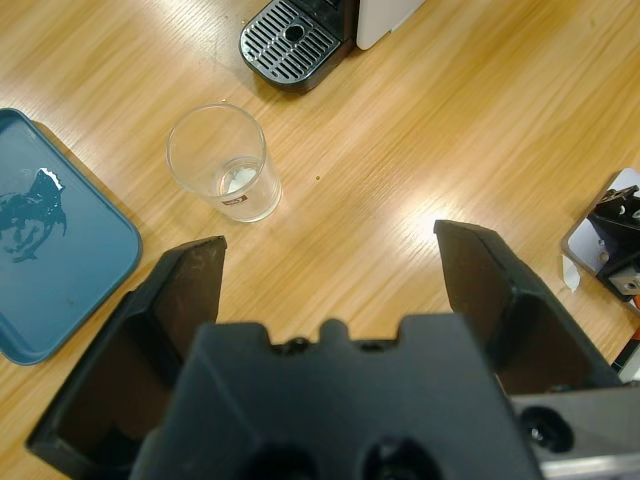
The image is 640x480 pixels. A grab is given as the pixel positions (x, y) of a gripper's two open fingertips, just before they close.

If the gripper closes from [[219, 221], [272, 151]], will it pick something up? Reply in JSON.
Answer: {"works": true}

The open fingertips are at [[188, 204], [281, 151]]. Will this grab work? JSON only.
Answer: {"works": true}

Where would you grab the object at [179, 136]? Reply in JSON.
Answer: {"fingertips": [[208, 214], [280, 156]]}

